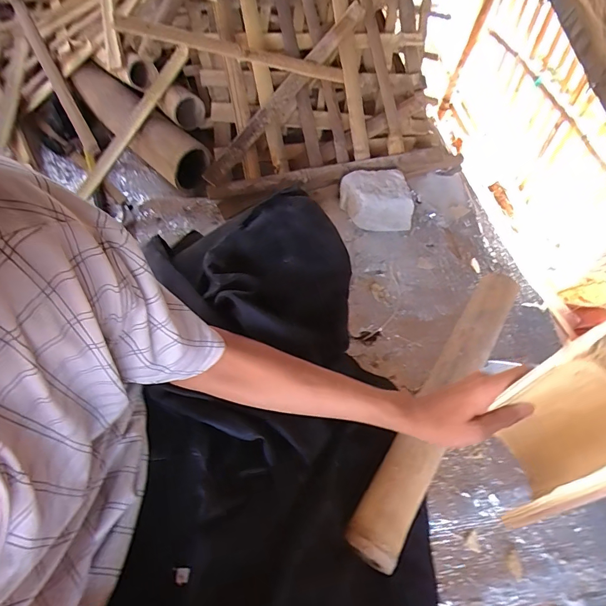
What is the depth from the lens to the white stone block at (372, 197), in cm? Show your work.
Edges: (339, 201), (413, 201)
Real span across the line of sight ≈ 15.7 cm
Apparent span = 413 - 339 = 74 px
Focal length ≈ 400 px
Distance from the camera = focal length · real span / apparent span = 400 · 15.7 / 74 = 84.9 cm
